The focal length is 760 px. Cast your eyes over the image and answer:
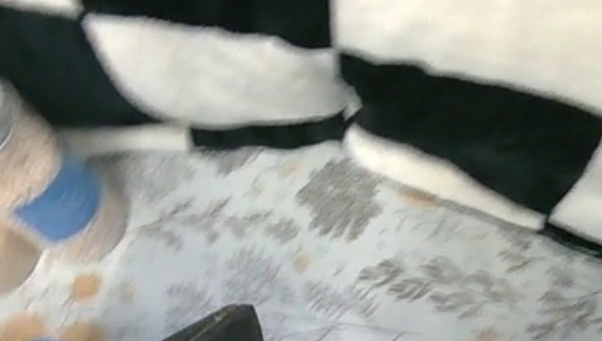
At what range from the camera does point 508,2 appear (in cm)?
34.3

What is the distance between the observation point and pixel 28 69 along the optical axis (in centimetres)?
50.5

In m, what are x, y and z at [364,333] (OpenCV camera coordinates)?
(0.041, 0.104, 0.481)

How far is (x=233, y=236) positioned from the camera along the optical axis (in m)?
0.532

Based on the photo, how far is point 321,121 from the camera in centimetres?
52.8

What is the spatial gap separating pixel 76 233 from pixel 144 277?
52 mm

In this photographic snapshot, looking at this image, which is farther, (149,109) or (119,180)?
(119,180)

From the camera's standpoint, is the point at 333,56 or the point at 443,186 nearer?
the point at 333,56

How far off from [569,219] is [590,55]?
0.431 feet

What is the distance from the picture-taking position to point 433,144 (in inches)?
18.30

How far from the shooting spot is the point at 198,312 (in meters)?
0.513

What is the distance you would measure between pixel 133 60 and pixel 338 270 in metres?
0.178

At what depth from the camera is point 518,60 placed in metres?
0.358

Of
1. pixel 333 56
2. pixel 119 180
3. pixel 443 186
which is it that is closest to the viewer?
pixel 333 56

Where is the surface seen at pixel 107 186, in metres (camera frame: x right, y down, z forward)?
(-0.124, 0.012, 0.538)

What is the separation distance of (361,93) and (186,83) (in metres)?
0.106

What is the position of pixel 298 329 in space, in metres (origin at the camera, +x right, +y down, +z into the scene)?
(0.000, 0.103, 0.492)

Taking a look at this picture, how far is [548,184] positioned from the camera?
43.4cm

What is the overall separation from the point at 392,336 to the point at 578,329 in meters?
0.118

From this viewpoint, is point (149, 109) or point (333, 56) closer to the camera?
point (333, 56)

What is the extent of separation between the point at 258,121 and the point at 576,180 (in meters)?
0.207

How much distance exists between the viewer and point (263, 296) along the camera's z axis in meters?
0.508

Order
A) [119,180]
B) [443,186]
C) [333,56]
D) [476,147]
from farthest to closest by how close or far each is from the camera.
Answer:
1. [119,180]
2. [443,186]
3. [476,147]
4. [333,56]
